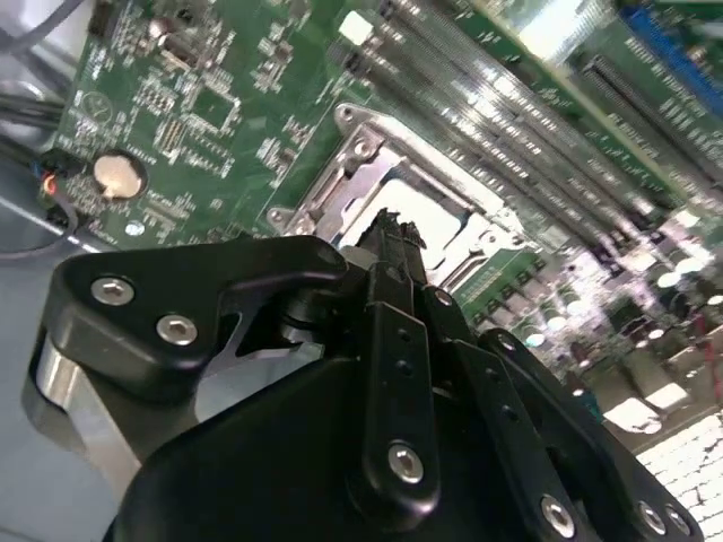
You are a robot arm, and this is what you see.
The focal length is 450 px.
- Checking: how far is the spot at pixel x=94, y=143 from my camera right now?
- 19.0 centimetres.
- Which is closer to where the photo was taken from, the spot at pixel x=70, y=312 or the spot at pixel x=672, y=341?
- The spot at pixel x=70, y=312.
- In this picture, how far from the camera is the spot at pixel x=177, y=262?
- 8.4 centimetres.
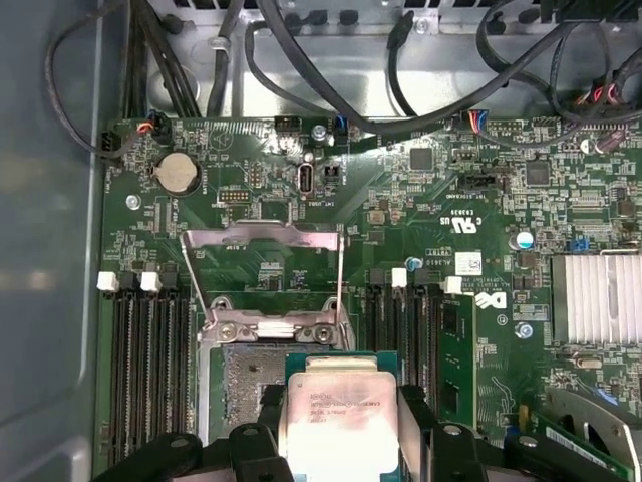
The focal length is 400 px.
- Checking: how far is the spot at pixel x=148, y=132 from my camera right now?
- 20.0 centimetres.
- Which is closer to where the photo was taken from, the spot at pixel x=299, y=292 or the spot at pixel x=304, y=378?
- The spot at pixel x=304, y=378.
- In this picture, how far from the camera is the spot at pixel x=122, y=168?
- 20.3 centimetres.
